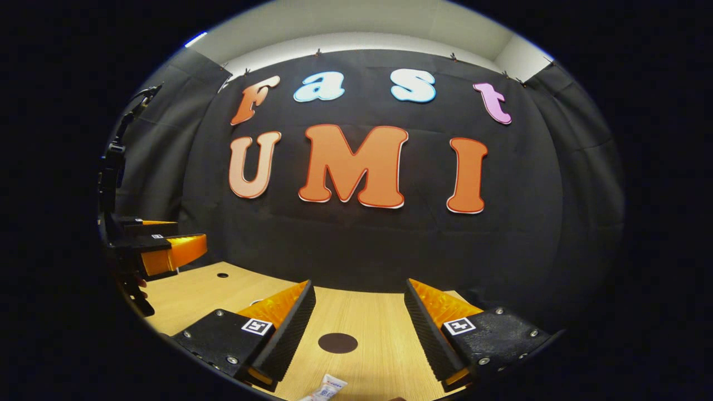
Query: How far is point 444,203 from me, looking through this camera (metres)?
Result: 0.576 metres
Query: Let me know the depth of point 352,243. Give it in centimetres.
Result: 62.6 centimetres
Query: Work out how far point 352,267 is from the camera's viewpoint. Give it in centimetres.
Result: 63.1 centimetres
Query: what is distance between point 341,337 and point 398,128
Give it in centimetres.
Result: 76.7 centimetres
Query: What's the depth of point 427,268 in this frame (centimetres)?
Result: 59.7 centimetres
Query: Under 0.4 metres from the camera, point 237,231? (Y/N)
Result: N
